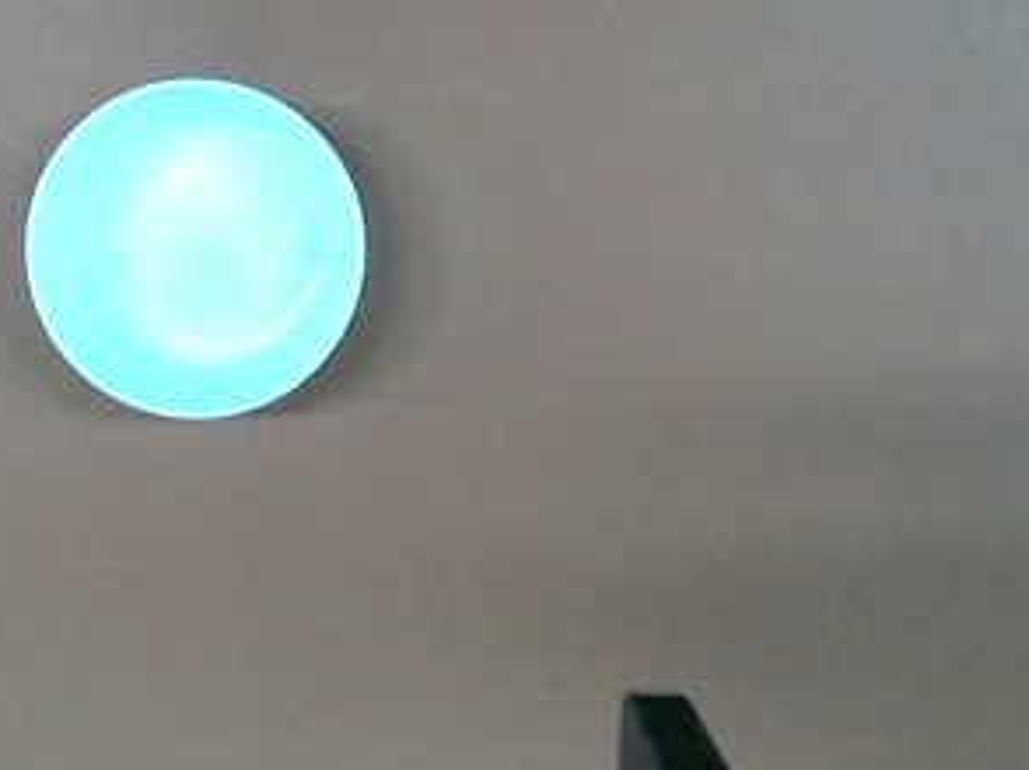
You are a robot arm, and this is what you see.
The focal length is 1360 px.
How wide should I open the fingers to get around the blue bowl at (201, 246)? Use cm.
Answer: Close to 12.7 cm.
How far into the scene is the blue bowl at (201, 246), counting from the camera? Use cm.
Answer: Depth: 52.0 cm.
